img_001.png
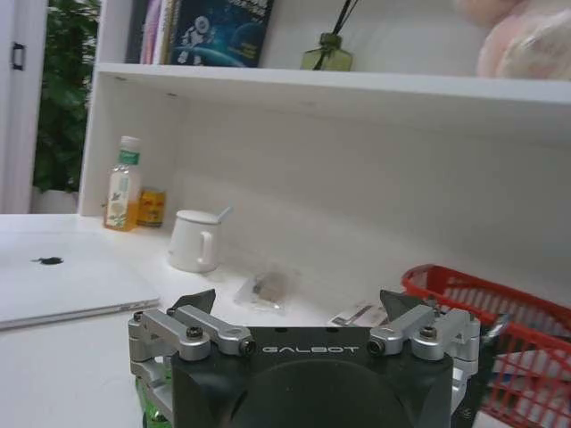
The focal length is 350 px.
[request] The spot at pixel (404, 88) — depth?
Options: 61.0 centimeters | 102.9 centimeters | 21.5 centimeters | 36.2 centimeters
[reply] 36.2 centimeters
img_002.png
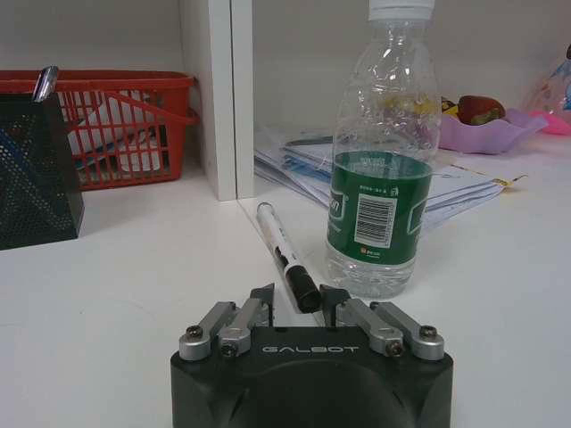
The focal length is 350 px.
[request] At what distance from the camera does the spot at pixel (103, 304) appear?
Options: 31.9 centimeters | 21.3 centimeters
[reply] 21.3 centimeters
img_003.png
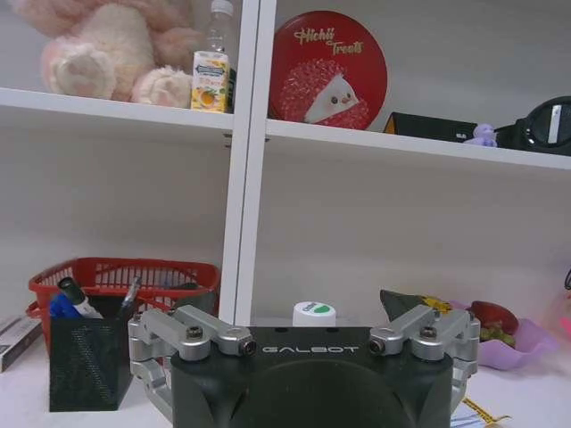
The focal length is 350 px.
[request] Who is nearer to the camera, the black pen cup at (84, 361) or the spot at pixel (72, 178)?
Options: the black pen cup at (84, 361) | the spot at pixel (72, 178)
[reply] the black pen cup at (84, 361)
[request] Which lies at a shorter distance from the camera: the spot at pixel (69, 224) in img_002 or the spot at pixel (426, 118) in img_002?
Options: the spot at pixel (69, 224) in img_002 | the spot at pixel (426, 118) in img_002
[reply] the spot at pixel (426, 118) in img_002
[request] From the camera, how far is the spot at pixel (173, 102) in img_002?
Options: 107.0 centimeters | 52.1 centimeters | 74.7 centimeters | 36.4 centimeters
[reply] 36.4 centimeters
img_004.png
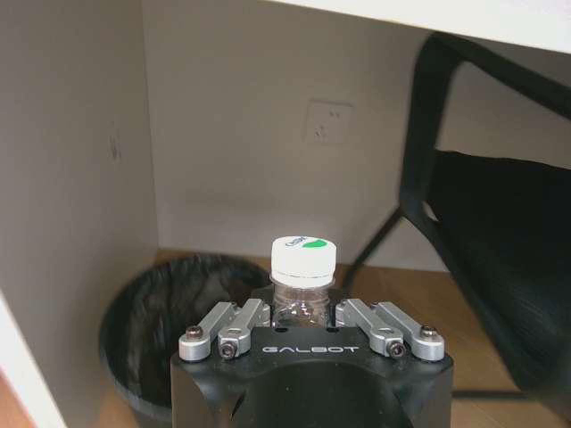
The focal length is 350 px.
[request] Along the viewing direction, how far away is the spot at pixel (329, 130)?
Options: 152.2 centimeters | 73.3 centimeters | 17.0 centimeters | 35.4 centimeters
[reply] 73.3 centimeters
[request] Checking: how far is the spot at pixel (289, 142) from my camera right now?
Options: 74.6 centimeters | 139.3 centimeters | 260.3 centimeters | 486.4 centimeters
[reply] 74.6 centimeters
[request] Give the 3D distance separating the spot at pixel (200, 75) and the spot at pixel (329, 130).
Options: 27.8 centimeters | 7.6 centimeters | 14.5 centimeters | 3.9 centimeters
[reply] 27.8 centimeters
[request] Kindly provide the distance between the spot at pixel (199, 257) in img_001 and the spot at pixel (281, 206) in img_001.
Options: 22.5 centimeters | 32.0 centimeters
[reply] 22.5 centimeters
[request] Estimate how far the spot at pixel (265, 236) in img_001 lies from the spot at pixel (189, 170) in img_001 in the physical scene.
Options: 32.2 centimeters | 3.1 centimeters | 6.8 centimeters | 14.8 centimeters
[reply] 32.2 centimeters
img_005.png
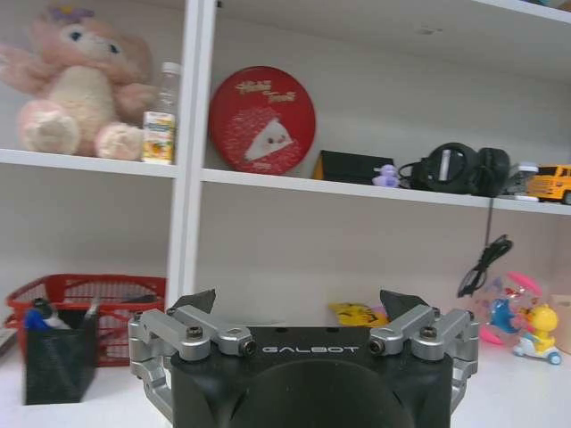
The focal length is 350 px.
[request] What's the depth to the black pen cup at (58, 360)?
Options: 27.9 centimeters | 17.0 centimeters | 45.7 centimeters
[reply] 45.7 centimeters
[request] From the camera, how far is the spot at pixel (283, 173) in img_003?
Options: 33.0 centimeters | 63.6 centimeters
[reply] 63.6 centimeters
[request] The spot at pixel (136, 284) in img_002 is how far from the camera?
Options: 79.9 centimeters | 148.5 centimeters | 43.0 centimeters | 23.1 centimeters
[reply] 23.1 centimeters
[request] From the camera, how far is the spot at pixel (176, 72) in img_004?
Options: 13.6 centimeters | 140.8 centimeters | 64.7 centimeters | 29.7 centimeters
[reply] 64.7 centimeters
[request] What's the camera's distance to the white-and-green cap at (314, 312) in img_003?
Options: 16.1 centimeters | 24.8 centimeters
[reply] 24.8 centimeters
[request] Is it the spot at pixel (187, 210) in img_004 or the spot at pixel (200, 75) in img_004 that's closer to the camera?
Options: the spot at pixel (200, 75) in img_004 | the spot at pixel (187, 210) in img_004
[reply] the spot at pixel (200, 75) in img_004
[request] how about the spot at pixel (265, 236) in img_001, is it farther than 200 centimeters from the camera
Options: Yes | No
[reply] No
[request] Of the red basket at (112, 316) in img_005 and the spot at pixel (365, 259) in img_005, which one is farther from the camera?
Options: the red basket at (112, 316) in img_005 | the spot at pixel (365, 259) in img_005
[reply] the spot at pixel (365, 259) in img_005
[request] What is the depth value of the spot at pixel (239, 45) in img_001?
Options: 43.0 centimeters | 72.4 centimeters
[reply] 72.4 centimeters
